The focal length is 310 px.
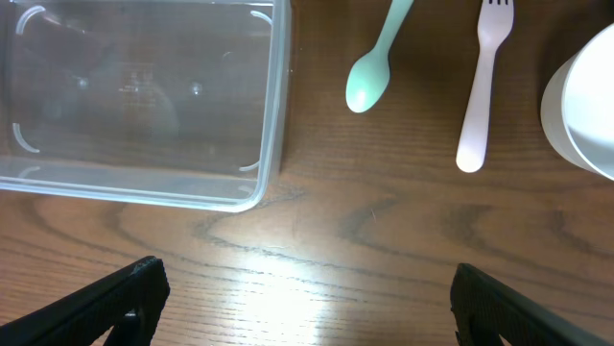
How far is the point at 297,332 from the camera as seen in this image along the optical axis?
0.951 feet

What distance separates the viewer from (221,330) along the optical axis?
11.78 inches

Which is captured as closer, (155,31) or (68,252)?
(155,31)

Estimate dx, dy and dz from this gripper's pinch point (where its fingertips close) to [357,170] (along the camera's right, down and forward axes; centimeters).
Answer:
(4.7, -3.6, 18.3)

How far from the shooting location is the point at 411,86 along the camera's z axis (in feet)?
0.88

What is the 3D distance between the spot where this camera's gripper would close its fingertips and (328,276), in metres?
0.20

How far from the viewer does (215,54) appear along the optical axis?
11.35 inches

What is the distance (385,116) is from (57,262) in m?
0.36

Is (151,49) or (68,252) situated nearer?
(151,49)

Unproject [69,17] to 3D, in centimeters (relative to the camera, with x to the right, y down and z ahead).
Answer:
(-23.2, -15.2, 30.5)

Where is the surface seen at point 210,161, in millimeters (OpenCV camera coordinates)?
(-88, -9, 293)

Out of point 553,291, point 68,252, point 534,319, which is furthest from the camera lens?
point 68,252

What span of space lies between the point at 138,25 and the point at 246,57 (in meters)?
0.11

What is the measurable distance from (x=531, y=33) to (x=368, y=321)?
0.28 meters

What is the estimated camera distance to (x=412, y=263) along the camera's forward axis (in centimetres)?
27.5

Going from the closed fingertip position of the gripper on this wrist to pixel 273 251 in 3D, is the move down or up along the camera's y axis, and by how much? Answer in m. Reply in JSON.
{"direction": "down", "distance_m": 0.039}

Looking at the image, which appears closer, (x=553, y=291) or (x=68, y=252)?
(x=553, y=291)

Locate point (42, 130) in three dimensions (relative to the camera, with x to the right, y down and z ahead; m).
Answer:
(-0.266, -0.042, 0.314)

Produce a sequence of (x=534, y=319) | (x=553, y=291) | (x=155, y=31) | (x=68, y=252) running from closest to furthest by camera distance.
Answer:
(x=534, y=319), (x=553, y=291), (x=155, y=31), (x=68, y=252)

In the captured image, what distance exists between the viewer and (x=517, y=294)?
0.07 m

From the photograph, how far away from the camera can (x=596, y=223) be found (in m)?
0.26

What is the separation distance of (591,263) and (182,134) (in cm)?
37.3

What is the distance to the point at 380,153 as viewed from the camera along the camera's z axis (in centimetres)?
27.4

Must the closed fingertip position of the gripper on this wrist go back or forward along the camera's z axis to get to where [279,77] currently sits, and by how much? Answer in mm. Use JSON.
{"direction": "forward", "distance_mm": 95}

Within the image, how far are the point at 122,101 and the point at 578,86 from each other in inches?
15.91

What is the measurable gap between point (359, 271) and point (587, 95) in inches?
9.36

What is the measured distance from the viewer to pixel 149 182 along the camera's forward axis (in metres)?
0.30
